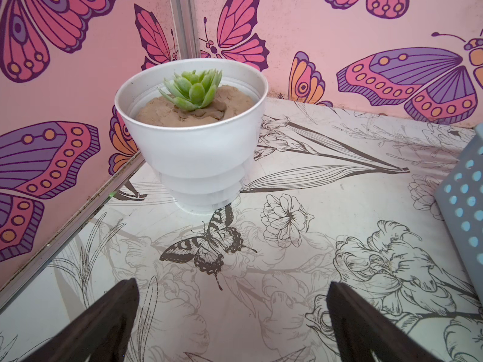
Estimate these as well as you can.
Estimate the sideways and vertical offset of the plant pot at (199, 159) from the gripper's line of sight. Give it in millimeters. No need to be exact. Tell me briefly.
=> 26 millimetres to the left and 30 millimetres up, roughly.
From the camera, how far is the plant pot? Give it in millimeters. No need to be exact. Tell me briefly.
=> I'd say 154 millimetres.
